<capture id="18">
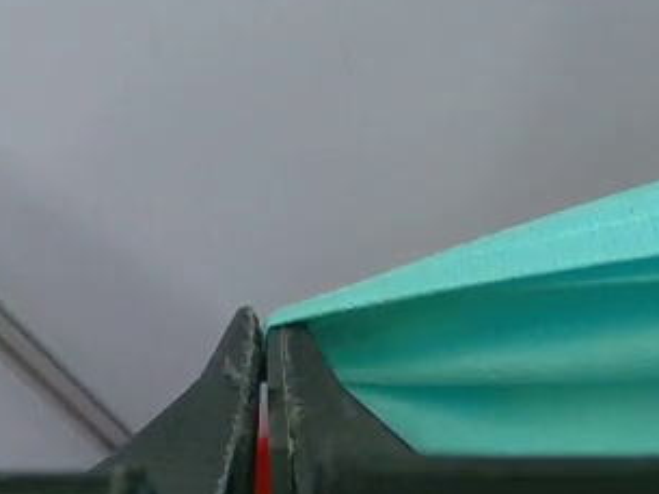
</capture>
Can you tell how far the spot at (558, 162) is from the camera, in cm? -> 79.0 cm
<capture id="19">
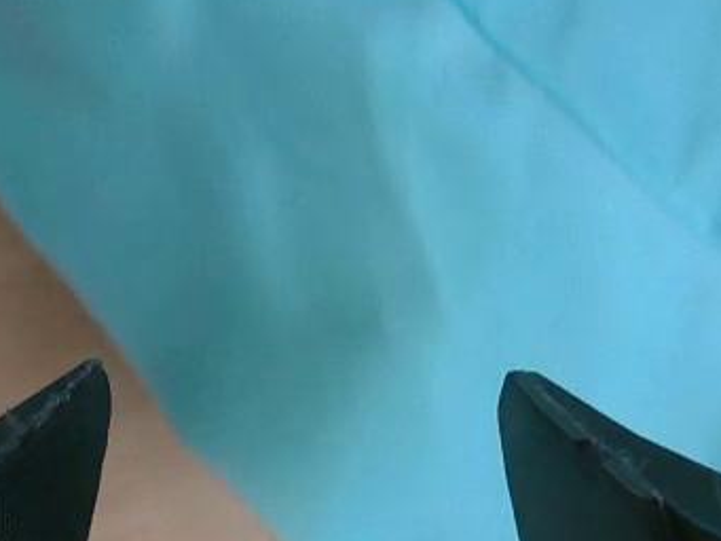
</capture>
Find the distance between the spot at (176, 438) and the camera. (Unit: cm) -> 18.7 cm
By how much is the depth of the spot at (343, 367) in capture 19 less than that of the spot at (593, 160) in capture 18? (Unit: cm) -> 60.0 cm
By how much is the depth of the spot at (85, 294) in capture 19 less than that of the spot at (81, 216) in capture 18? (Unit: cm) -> 55.5 cm
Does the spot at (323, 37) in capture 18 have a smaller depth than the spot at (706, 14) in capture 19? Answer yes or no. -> No
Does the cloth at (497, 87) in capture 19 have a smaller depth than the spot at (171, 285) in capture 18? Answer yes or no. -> Yes
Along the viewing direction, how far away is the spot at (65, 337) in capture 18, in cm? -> 79.9 cm
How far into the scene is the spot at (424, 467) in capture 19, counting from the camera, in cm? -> 20.8 cm
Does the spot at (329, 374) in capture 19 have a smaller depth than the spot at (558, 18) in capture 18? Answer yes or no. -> Yes
